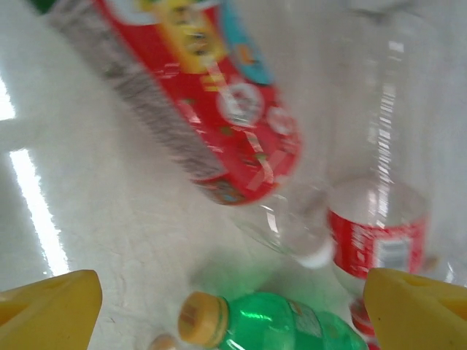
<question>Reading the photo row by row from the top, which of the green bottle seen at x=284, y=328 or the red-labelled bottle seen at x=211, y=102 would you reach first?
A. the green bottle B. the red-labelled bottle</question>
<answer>B.</answer>
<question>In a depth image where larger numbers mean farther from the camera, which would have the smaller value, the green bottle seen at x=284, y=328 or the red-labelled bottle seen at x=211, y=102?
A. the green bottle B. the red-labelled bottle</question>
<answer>B.</answer>
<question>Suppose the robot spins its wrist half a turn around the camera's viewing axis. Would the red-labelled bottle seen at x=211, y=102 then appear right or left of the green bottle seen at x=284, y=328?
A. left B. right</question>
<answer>B.</answer>
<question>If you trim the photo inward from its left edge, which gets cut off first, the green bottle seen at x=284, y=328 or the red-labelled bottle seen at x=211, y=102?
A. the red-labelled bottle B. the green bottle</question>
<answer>A.</answer>
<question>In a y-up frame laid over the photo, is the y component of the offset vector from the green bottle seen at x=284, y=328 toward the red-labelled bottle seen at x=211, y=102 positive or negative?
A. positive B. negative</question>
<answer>A.</answer>
